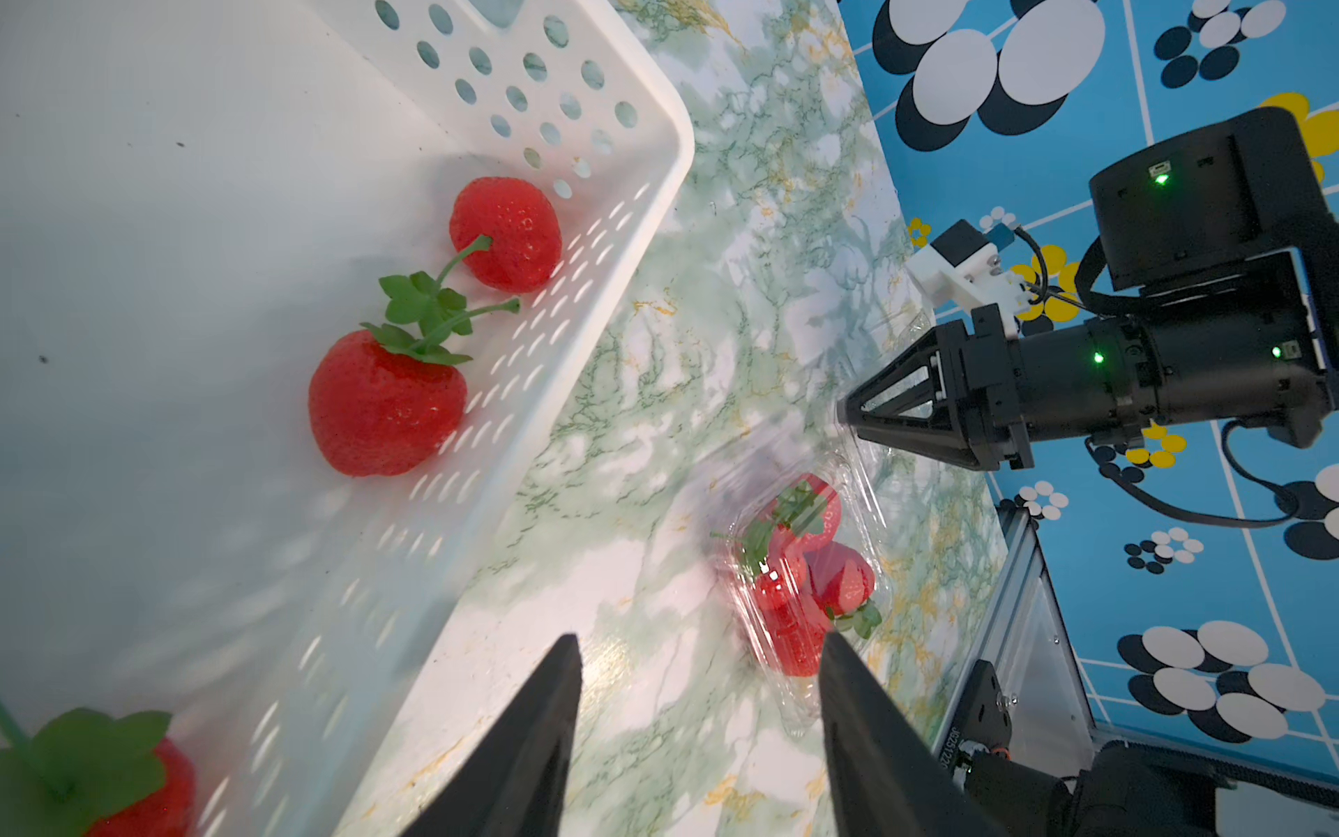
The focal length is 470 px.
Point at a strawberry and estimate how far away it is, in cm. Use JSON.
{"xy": [504, 210], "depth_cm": 17.1}
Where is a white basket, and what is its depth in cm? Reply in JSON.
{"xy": [258, 722], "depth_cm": 12.2}
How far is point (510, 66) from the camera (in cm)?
16.1
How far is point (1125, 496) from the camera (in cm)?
50.0
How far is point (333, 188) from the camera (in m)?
0.16
